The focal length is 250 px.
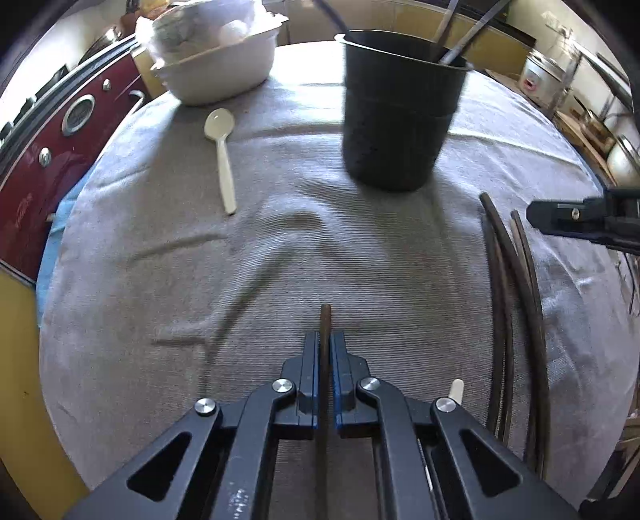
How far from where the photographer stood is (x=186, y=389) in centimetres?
12.1

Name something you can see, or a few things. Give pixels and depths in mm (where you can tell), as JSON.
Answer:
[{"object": "white bowl", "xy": [220, 68]}, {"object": "rice cooker", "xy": [544, 76]}, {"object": "dark brown chopstick", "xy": [325, 320], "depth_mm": 130}, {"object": "white plastic spoon", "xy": [222, 148], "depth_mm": 190}, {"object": "red appliance", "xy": [52, 152]}, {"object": "cloth-covered table", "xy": [280, 248], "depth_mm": 153}]

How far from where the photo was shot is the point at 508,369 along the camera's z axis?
0.11 metres

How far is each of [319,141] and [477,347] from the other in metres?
0.20

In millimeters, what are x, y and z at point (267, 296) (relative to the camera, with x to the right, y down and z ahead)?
(-31, 13, 142)

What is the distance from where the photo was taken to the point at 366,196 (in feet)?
0.55

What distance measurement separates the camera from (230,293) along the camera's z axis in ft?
0.47

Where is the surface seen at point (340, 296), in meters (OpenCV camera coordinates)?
(0.012, 0.012, 0.140)

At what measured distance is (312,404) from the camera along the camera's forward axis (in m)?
0.07

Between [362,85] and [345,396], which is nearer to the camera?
[345,396]

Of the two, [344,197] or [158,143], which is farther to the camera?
[158,143]

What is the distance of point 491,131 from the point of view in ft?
0.68

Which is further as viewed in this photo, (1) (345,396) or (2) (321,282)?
(2) (321,282)

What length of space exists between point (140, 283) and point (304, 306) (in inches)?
4.99

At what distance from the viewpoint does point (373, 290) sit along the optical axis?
140 millimetres

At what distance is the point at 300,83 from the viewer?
24.7 centimetres

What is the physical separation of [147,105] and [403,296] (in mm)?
506

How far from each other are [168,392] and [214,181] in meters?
0.16
